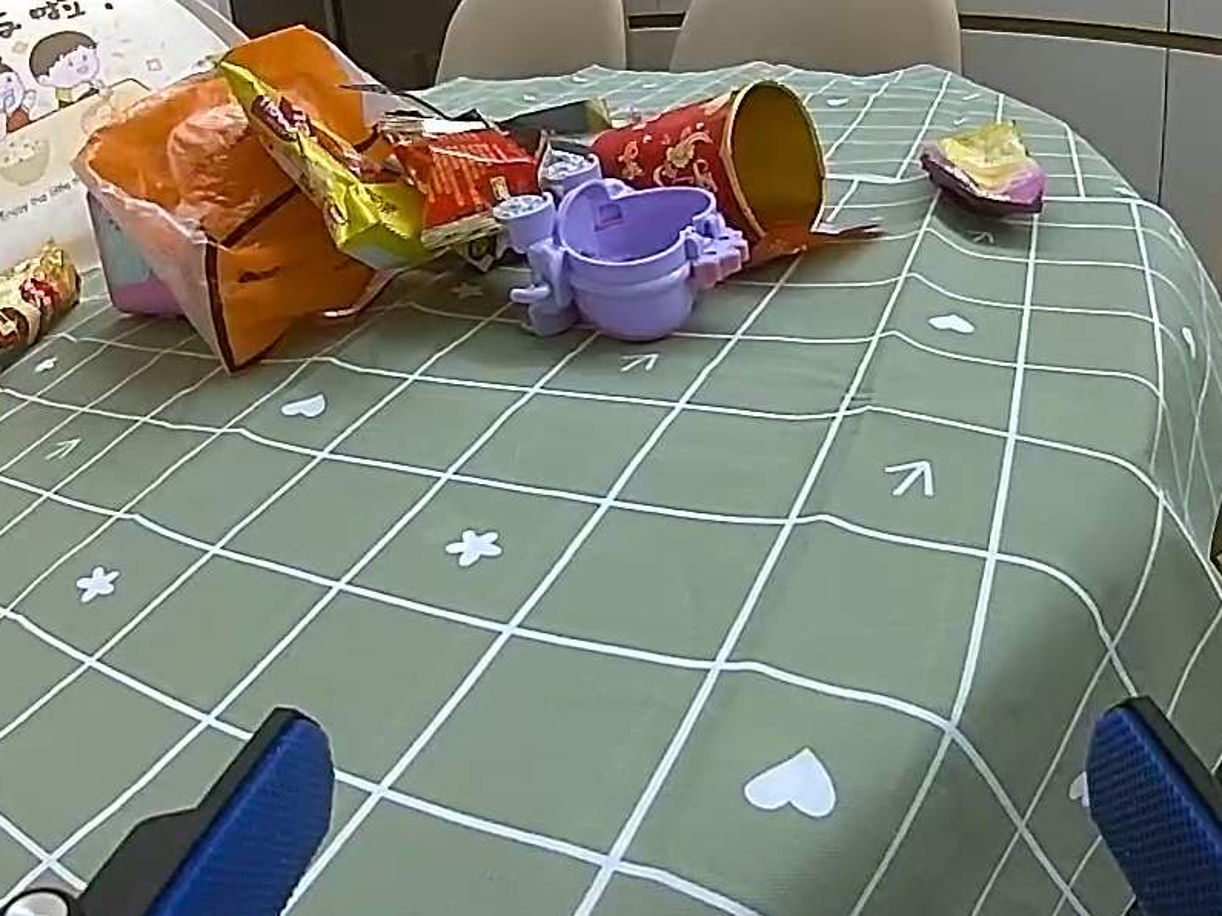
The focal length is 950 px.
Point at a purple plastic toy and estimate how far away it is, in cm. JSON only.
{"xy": [601, 232], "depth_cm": 33.1}
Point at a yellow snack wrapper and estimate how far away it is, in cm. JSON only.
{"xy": [11, 309], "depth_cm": 36.4}
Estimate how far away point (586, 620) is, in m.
0.197
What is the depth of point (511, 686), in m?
0.182
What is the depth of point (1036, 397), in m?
0.262
